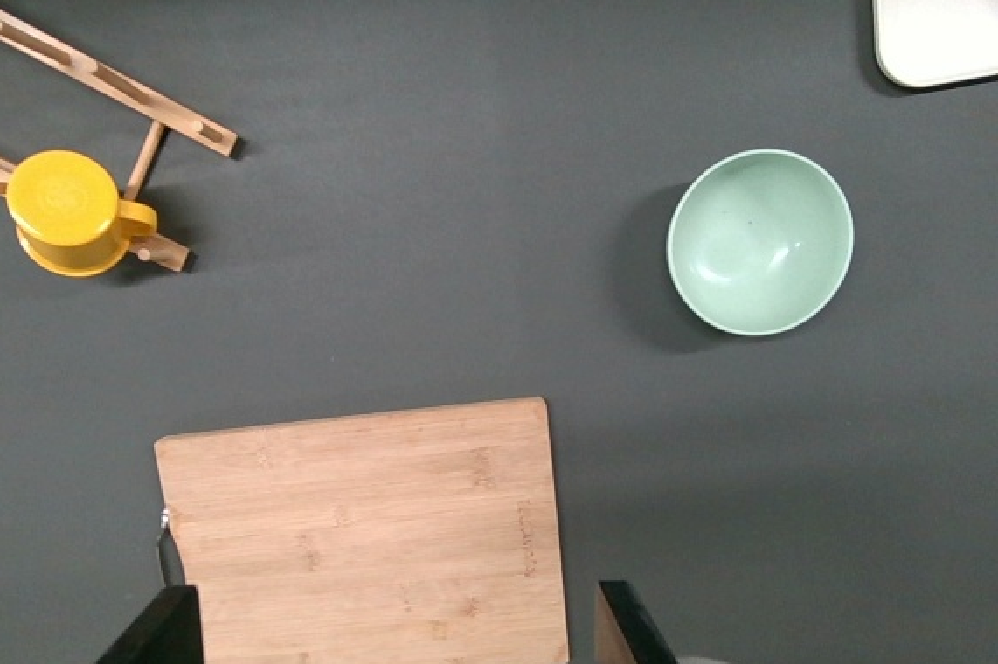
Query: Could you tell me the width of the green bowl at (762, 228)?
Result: 0.130 m
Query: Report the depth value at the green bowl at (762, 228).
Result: 0.533 m
